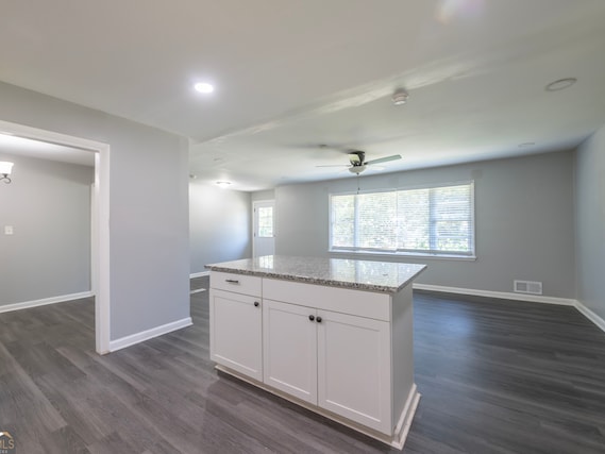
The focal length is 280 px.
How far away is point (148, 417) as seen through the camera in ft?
6.01

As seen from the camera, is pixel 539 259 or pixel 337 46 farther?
pixel 539 259

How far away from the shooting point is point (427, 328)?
3.57 m

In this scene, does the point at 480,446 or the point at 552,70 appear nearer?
the point at 480,446

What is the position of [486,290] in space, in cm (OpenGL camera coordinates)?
(317, -111, -510)

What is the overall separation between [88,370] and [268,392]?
1.65 m

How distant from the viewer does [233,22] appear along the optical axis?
5.22 ft

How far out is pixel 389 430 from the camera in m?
1.62

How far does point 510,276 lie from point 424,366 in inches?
132

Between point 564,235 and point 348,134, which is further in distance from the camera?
point 564,235

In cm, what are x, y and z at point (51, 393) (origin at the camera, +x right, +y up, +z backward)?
(-191, -126, -205)

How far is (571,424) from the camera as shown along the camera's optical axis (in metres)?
1.87

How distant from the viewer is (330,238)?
6.87 meters

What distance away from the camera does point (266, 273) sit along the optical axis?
6.69 feet

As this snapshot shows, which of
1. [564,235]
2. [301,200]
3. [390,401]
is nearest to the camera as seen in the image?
[390,401]

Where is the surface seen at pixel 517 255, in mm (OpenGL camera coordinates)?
(3536, -473, -4893)

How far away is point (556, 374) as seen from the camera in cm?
248

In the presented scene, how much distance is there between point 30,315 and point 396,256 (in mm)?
6157

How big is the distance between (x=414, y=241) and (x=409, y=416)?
423cm

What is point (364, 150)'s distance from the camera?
4237mm

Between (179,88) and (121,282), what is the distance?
6.50 feet

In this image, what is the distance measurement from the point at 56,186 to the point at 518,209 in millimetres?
7629

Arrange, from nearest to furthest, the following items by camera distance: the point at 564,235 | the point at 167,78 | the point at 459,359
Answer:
the point at 167,78, the point at 459,359, the point at 564,235
